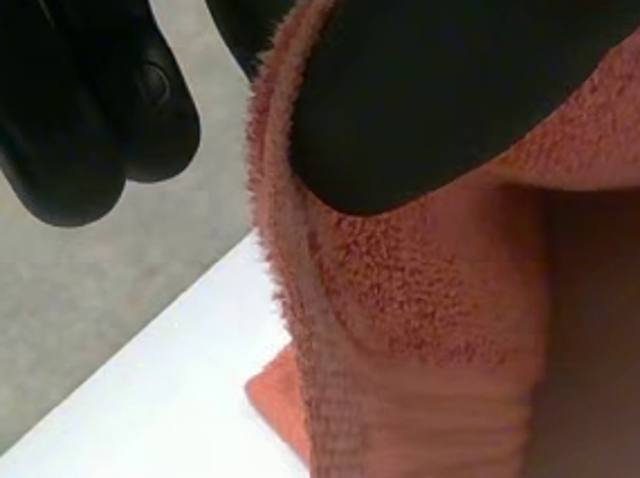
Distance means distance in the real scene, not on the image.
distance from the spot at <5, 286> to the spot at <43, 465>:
0.14 m
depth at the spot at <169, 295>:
0.68 m
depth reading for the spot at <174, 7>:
0.65 m
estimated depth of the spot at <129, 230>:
0.67 m
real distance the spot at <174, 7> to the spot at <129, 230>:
0.17 m
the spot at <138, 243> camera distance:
0.67 m
